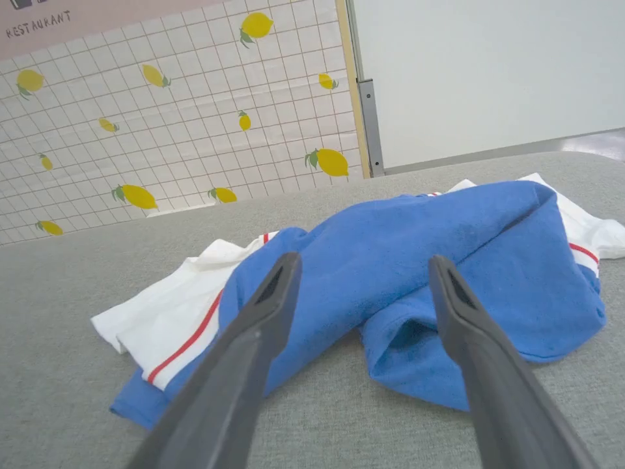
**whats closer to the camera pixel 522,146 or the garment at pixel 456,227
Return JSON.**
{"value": "garment at pixel 456,227"}

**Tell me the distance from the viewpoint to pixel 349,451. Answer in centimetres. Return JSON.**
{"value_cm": 15.3}

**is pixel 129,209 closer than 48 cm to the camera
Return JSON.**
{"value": false}

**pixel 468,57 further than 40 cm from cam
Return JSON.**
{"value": true}

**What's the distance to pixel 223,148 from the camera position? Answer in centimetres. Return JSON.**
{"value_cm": 91.1}

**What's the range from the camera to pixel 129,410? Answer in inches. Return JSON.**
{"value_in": 7.5}

